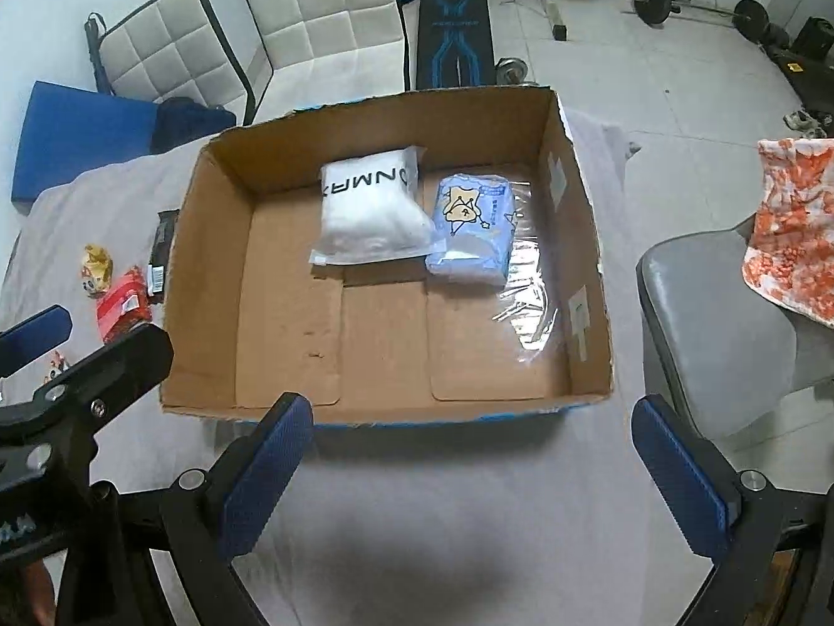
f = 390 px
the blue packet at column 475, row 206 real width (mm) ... 70
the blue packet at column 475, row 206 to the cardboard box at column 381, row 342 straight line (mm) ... 146
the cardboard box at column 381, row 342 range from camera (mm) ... 336
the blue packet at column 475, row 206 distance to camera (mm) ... 332
